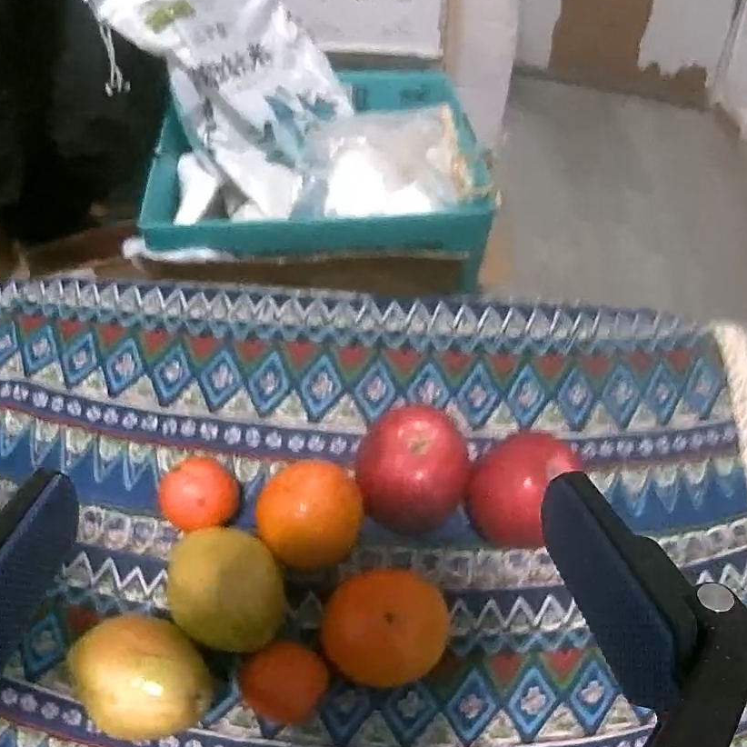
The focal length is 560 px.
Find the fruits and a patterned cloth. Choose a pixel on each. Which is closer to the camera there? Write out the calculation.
Fruits: at (309, 551), depth ≈ 27.9 cm
Patterned cloth: at (245, 360), depth ≈ 39.6 cm
Comparison: 27.9 < 39.6
Closer to the camera: fruits
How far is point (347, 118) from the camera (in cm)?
52.1
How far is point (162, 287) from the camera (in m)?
0.425
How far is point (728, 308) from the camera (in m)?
0.884
